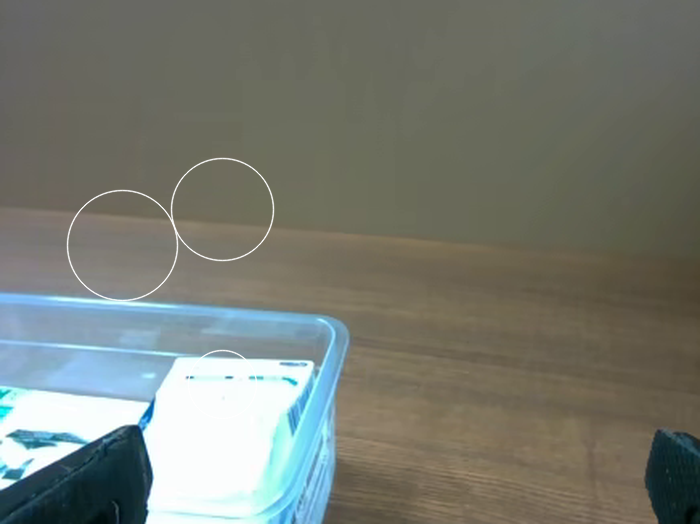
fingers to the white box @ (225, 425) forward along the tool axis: 12 centimetres.
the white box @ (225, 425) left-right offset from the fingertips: Left: 9 centimetres.
